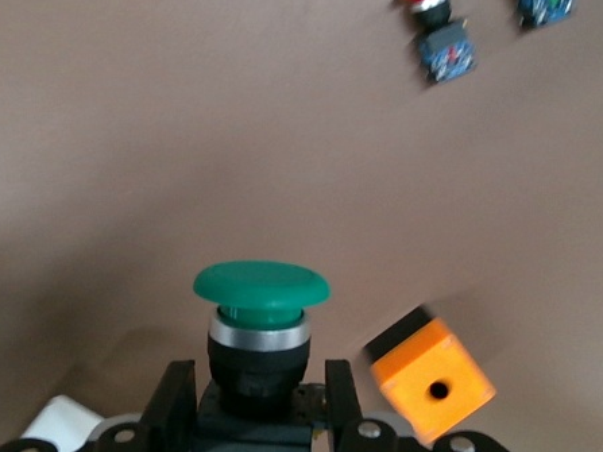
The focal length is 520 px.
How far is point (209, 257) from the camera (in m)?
0.45
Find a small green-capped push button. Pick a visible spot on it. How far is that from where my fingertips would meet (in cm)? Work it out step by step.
Where the fingertips would meet: pixel (258, 386), depth ≈ 16.4 cm
Small green-capped push button: pixel (265, 296), depth ≈ 14.0 cm
Forward = object depth − fingertip depth = 14.0 − 16.4 = -2.4 cm
Right of the fingertips ≈ 0.3 cm
Down from the fingertips ≈ -3.3 cm
Total distance = √(forward² + right² + down²) = √((-2.4)² + 0.3² + (-3.3)²) = 4.1 cm
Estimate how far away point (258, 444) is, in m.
0.14
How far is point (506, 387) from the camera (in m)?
0.52
